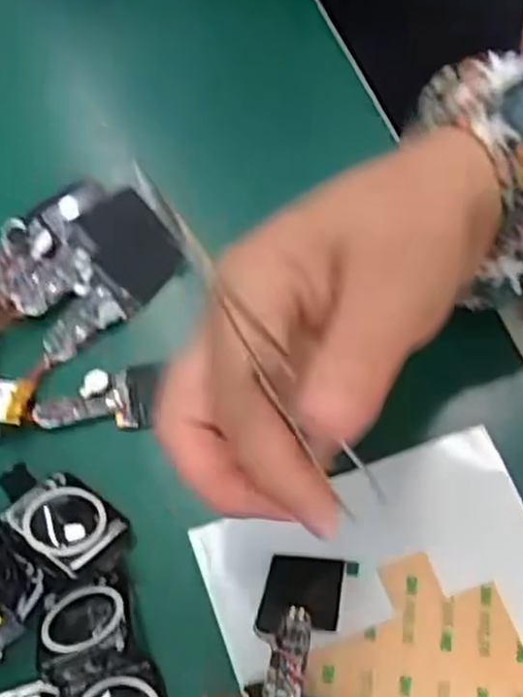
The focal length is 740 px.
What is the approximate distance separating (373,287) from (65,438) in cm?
16.0

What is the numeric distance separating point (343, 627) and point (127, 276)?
0.18 m

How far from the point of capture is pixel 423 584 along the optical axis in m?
0.26

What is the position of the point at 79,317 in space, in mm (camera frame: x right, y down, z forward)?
(-74, -9, 330)

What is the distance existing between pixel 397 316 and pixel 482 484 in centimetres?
10.6

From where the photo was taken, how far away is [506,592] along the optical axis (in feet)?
0.84

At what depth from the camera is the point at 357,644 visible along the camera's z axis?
0.828 ft

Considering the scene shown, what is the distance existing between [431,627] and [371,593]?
2.6 cm

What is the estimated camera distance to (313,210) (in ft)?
0.71

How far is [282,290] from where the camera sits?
0.20 metres

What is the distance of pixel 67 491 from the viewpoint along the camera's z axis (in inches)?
11.33

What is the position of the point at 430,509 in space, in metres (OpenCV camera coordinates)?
(0.065, 0.062, 0.273)

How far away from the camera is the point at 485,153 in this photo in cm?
25.0

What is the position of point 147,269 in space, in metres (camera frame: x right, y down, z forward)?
(-0.047, -0.031, 0.345)

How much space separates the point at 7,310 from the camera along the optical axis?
336 millimetres

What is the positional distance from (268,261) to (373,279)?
0.03 metres

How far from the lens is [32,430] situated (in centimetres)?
31.3
